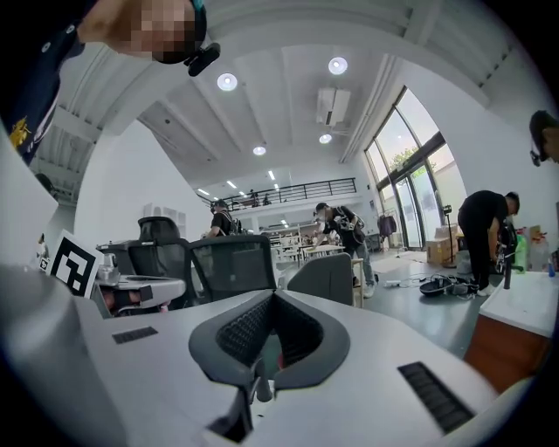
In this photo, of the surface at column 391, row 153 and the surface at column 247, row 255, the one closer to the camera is the surface at column 247, row 255.
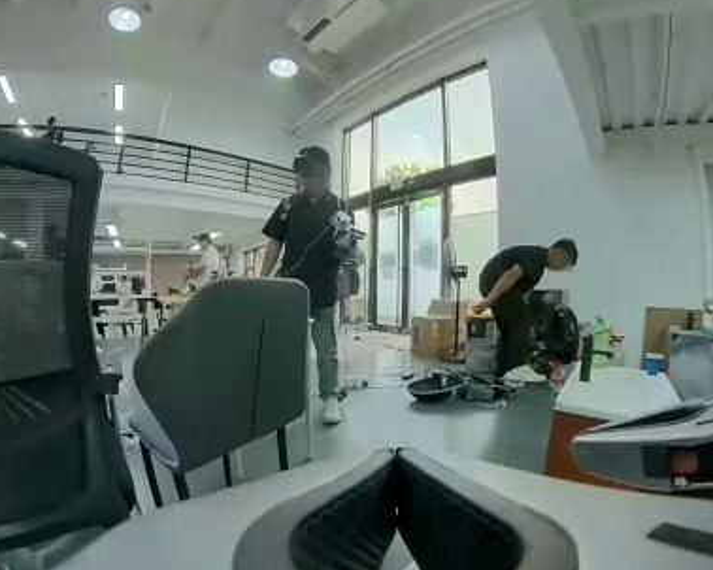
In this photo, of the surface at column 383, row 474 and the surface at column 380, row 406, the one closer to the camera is the surface at column 383, row 474.
